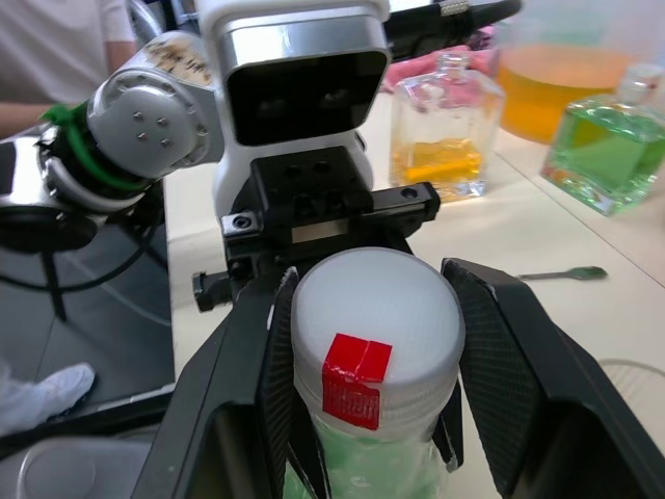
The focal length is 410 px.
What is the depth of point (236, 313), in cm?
7.5
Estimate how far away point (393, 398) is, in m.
0.07
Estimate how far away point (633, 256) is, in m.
0.37
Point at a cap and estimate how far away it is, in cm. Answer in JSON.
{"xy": [377, 324], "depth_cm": 8.1}
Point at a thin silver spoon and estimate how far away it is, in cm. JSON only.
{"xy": [580, 272], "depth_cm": 35.3}
